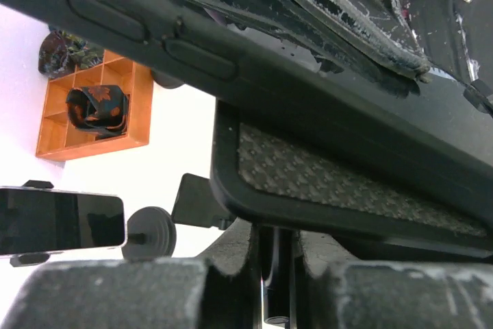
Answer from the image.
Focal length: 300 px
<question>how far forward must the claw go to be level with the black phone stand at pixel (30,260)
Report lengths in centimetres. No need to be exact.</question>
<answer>Approx. 4 centimetres</answer>
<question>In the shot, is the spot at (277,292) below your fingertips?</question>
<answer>Yes</answer>
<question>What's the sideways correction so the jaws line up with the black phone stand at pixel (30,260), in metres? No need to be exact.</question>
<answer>0.27 metres to the left</answer>
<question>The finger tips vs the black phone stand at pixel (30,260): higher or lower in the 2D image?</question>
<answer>Higher</answer>
